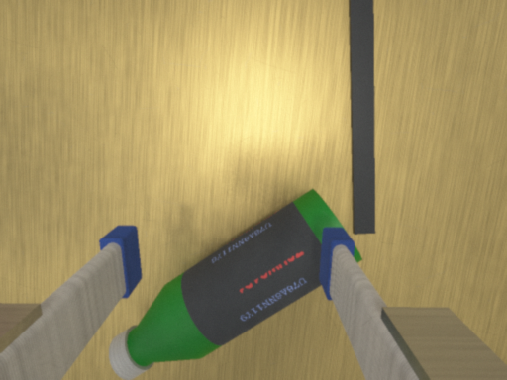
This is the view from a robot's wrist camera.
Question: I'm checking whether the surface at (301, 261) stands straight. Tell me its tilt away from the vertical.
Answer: 86°

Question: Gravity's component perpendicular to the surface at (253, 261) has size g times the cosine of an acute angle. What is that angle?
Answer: 35°

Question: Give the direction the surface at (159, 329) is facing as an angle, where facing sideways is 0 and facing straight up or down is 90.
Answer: 56°

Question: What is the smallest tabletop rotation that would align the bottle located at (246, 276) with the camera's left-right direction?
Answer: 34°

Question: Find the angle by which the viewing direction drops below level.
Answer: 82°

